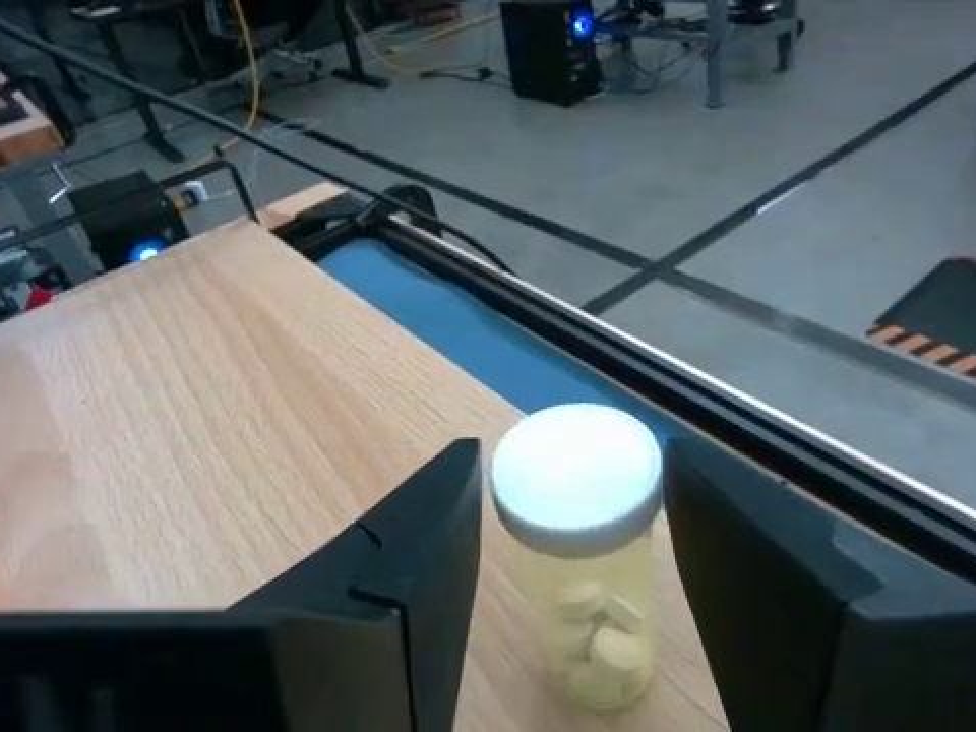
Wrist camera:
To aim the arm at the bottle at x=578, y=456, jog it 0.2 centimetres to the left and 0.5 centimetres up.
